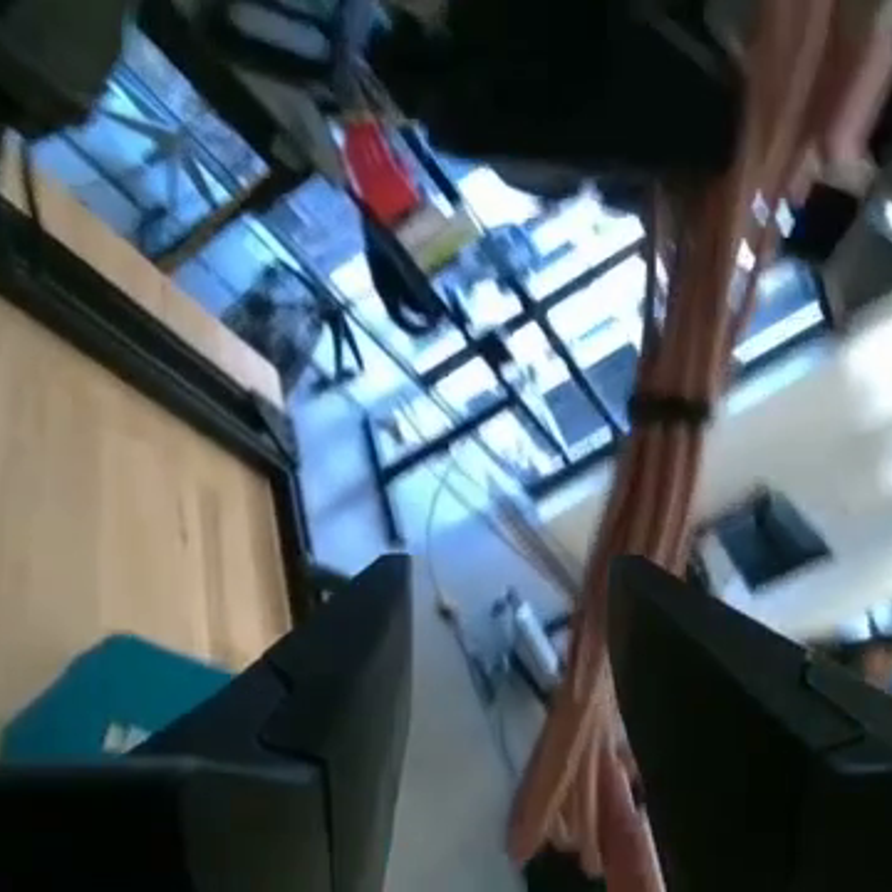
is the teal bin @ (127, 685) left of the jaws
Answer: Yes.
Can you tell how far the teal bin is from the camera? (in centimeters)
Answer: 36.8 centimeters.
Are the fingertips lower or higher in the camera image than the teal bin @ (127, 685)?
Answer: Higher.
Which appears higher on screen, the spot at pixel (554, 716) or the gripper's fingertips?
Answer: The gripper's fingertips.
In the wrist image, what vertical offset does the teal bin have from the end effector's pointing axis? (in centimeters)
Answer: Down 17.6 centimeters.
